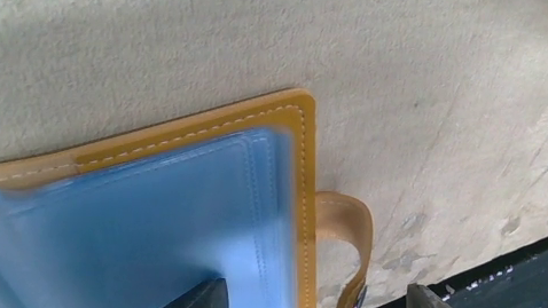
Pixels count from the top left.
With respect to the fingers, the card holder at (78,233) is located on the left.
